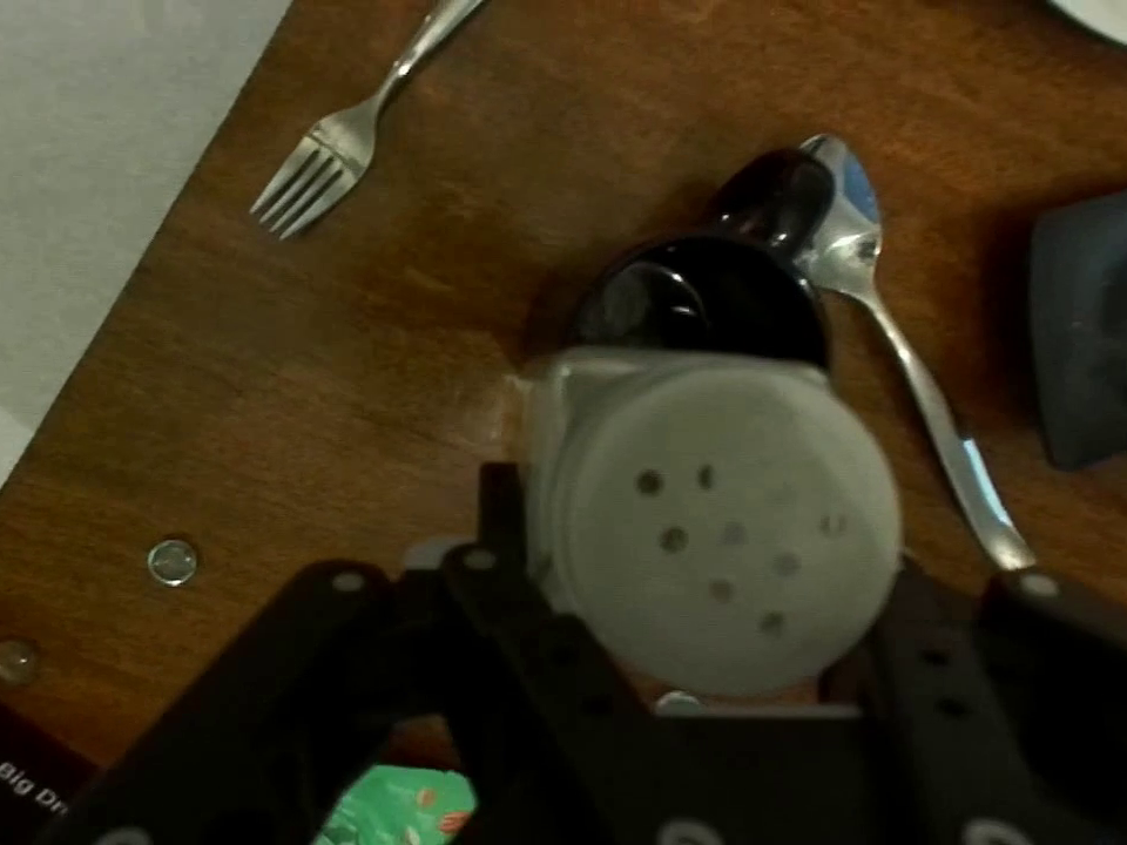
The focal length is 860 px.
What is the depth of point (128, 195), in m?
0.32
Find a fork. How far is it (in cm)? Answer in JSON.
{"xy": [319, 174], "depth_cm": 32.0}
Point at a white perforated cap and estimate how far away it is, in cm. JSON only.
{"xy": [727, 514], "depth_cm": 12.2}
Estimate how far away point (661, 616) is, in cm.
12.3
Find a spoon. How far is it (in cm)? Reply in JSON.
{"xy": [836, 262], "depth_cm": 33.0}
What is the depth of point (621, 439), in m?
0.12
